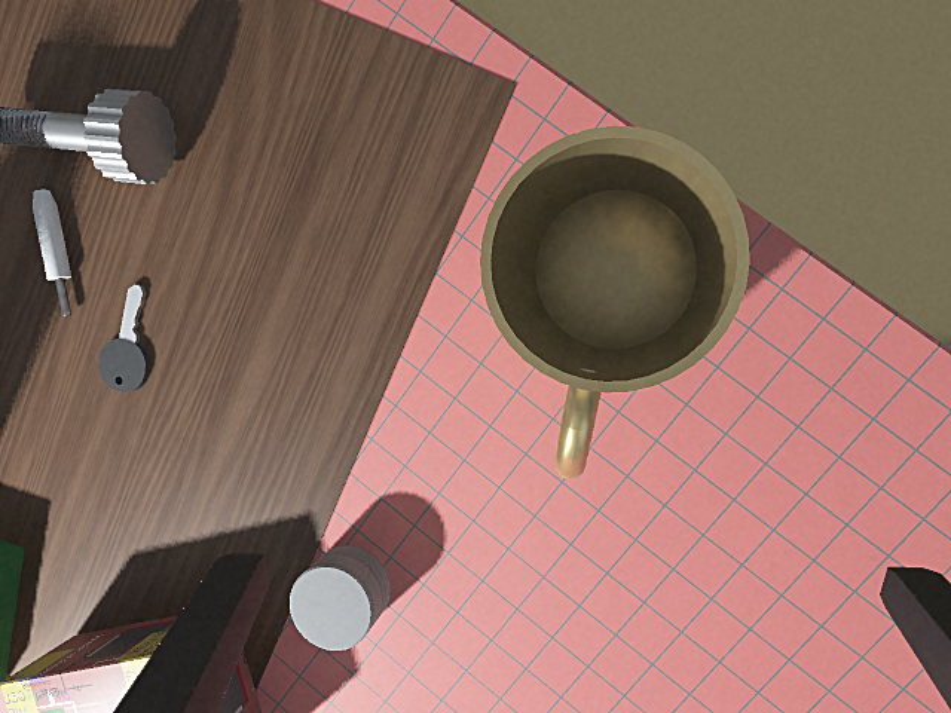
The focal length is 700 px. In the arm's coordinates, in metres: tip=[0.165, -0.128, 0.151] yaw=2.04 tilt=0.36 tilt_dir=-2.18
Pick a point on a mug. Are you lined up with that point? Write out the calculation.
Mug: at (612, 268)
Going straight down, the gripper lands at: (607, 376)
Gap right in the picture ≈ 0.000 m
Gap up in the picture ≈ 0.045 m
Picture right, in the arm's axes = (cos(yaw), sin(yaw)) = (cos(2.04), sin(2.04)) = (-0.452, 0.892)
Picture up, in the arm's axes = (-sin(yaw), cos(yaw)) = (-0.892, -0.452)
Move = gap right × picture right + gap up × picture up = 0.000 × (-0.452, 0.892) + 0.045 × (-0.892, -0.452) = (-0.040, -0.020) m
New position = tip + move = (0.165, -0.128) + (-0.040, -0.020) = (0.125, -0.148) m
Length of the move = √((-0.040)² + (-0.020)²) = 0.045 m
Lined up (within 0.02 m)? 0.045 ≥ 0.02, so no
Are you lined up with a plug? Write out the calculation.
Plug: at (52, 244)
Going straight down, the gripper lands at: (607, 376)
Gap right in the picture ≈ -0.257 m
Gap up in the picture ≈ 0.053 m
Picture right, in the arm's axes = (cos(yaw), sin(yaw)) = (cos(2.04), sin(2.04)) = (-0.452, 0.892)
Picture up, in the arm's axes = (-sin(yaw), cos(yaw)) = (-0.892, -0.452)
Move = gap right × picture right + gap up × picture up = -0.257 × (-0.452, 0.892) + 0.053 × (-0.892, -0.452) = (0.069, -0.253) m
New position = tip + move = (0.165, -0.128) + (0.069, -0.253) = (0.234, -0.381) m
Length of the move = √(0.069² + (-0.253)²) = 0.262 m
Lined up (within 0.02 m)? 0.262 ≥ 0.02, so no
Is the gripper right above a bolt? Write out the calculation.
Bolt: at (110, 132)
Going straight down, the gripper lands at: (607, 376)
Gap right in the picture ≈ -0.200 m
Gap up in the picture ≈ 0.096 m
Picture right, in the arm's axes = (cos(yaw), sin(yaw)) = (cos(2.04), sin(2.04)) = (-0.452, 0.892)
Picture up, in the arm's axes = (-sin(yaw), cos(yaw)) = (-0.892, -0.452)
Move = gap right × picture right + gap up × picture up = -0.200 × (-0.452, 0.892) + 0.096 × (-0.892, -0.452) = (0.005, -0.222) m
New position = tip + move = (0.165, -0.128) + (0.005, -0.222) = (0.170, -0.350) m
Length of the move = √(0.005² + (-0.222)²) = 0.222 m
Lined up (within 0.02 m)? 0.222 ≥ 0.02, so no
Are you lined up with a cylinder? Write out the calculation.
Cylinder: at (339, 597)
Going straight down, the gripper lands at: (607, 376)
Gap right in the picture ≈ -0.108 m
Gap up in the picture ≈ -0.096 m
Picture right, in the arm's axes = (cos(yaw), sin(yaw)) = (cos(2.04), sin(2.04)) = (-0.452, 0.892)
Picture up, in the arm's axes = (-sin(yaw), cos(yaw)) = (-0.892, -0.452)
Move = gap right × picture right + gap up × picture up = -0.108 × (-0.452, 0.892) + (-0.096) × (-0.892, -0.452) = (0.134, -0.053) m
New position = tip + move = (0.165, -0.128) + (0.134, -0.053) = (0.299, -0.181) m
Length of the move = √(0.134² + (-0.053)²) = 0.144 m
Lined up (within 0.02 m)? 0.144 ≥ 0.02, so no
